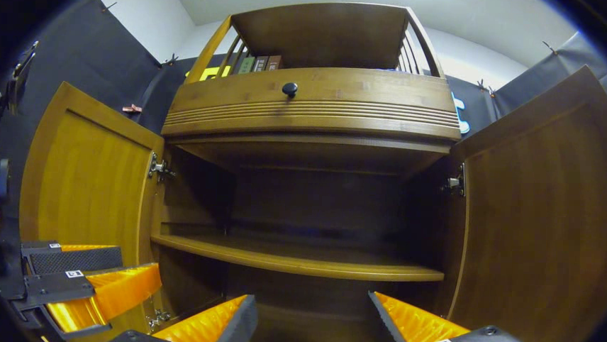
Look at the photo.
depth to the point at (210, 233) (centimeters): 60.2
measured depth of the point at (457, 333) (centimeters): 6.0
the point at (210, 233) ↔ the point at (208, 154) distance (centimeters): 26.6
